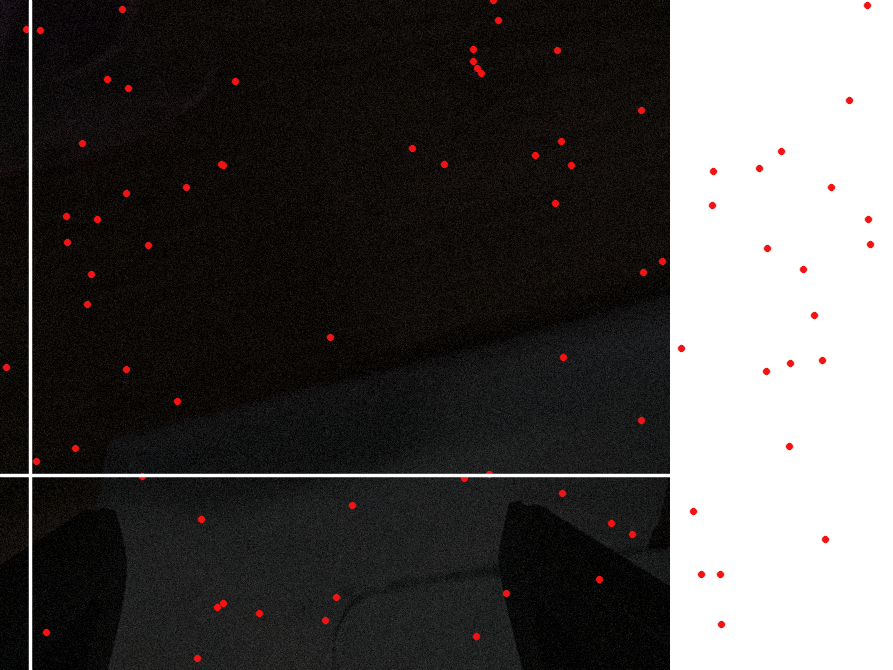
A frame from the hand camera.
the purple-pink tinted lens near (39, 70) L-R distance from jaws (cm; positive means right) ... -5.0
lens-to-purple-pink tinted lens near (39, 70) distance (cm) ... 9.8
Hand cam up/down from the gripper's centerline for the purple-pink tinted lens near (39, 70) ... up
